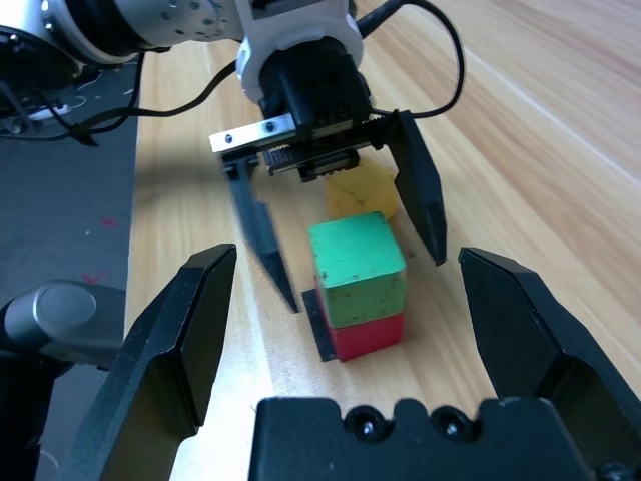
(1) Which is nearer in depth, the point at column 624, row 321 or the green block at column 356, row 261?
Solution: The green block at column 356, row 261
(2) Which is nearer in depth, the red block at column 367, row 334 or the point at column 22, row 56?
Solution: The red block at column 367, row 334
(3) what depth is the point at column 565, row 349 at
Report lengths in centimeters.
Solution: 7.9 centimeters
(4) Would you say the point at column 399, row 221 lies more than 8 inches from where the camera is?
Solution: Yep
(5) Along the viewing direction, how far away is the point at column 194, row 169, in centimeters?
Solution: 37.6 centimeters
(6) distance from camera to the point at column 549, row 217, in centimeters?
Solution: 28.4 centimeters
